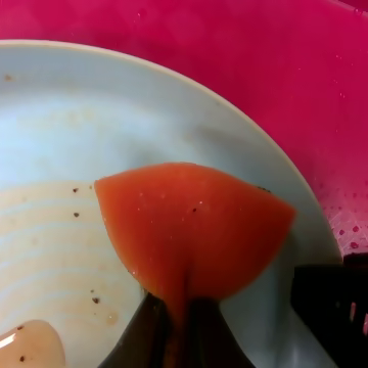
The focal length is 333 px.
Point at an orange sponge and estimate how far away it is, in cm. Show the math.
Location: (195, 230)
Edges: (162, 163), (241, 288)
Span in pixels = sqrt((241 - 162)^2 + (288 - 163)^2) = 148 px
Actual span: about 4.2 cm
Depth = focal length * actual span / span in pixels = 333 * 4.2 / 148 = 9.5 cm
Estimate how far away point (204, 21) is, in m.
0.118
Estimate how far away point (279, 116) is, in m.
0.127
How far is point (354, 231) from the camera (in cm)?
13.6
